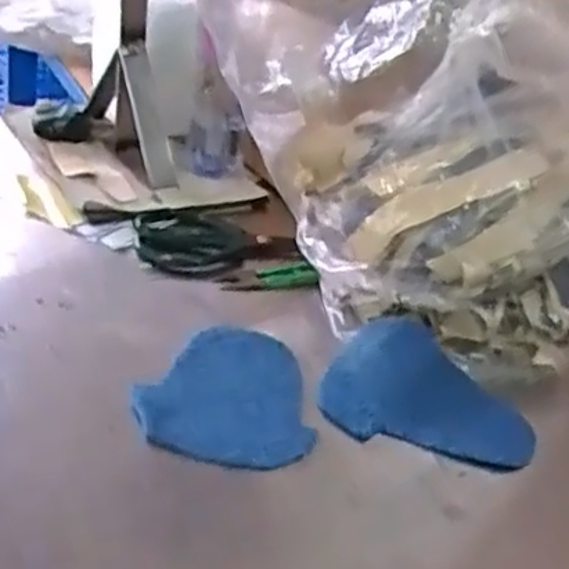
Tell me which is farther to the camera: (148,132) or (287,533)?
(148,132)

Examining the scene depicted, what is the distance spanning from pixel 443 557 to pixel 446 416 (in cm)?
13.3

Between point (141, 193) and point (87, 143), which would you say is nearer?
point (141, 193)

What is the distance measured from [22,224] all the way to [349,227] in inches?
12.83

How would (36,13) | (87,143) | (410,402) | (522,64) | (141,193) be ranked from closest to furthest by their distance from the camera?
1. (410,402)
2. (522,64)
3. (141,193)
4. (87,143)
5. (36,13)

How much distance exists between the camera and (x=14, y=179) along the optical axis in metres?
0.891

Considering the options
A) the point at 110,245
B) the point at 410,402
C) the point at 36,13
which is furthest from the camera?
the point at 36,13

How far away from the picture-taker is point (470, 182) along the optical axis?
733 millimetres

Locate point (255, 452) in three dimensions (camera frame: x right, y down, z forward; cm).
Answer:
(-1.9, 11.2, 60.3)

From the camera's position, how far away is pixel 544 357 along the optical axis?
2.485 feet

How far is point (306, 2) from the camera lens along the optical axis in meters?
0.865

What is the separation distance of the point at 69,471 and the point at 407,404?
252 mm

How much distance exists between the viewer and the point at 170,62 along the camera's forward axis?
0.999 meters

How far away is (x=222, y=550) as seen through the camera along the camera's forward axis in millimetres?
522

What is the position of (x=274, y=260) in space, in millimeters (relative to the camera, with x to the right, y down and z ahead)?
(-10, -22, 873)

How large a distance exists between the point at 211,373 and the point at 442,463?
0.176 m

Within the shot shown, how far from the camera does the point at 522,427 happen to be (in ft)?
2.213

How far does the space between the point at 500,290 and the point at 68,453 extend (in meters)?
0.369

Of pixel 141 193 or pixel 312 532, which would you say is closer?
pixel 312 532

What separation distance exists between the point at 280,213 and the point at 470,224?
0.954 ft

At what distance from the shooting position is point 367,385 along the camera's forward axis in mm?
682

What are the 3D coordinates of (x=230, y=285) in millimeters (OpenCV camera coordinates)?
(-49, 1, 823)

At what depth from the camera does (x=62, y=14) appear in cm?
144.0
